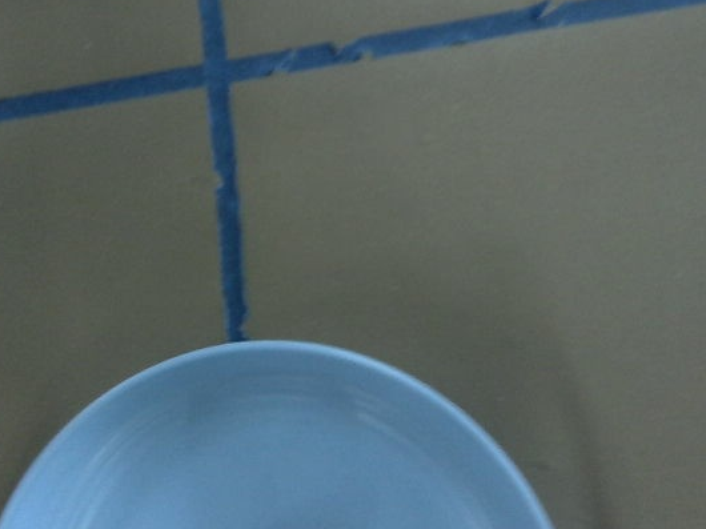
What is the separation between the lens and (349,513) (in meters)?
0.219

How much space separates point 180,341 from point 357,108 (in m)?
0.114

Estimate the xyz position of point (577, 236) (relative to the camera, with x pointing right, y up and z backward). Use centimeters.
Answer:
(8.2, 1.0, -23.0)

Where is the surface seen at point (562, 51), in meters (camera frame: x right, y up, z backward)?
(0.080, 0.082, -0.238)

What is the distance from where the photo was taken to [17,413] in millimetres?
237

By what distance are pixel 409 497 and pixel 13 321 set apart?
6.58 inches

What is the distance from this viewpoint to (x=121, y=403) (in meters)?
0.211

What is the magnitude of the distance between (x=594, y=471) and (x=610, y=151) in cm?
11.5

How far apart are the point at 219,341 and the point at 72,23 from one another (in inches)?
5.88

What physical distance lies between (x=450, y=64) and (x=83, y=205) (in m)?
0.157

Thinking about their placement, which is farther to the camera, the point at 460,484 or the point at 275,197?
the point at 275,197

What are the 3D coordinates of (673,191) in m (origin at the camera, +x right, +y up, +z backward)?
(0.117, 0.027, -0.230)

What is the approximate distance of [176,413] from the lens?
0.219m

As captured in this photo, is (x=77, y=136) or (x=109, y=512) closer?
(x=109, y=512)

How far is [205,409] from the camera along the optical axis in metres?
0.220

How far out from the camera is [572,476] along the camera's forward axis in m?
0.220

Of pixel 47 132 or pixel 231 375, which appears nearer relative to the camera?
pixel 231 375

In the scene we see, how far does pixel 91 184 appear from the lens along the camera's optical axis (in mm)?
245

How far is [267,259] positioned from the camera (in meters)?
0.237

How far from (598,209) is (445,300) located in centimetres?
6.5

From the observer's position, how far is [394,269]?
23.3 cm
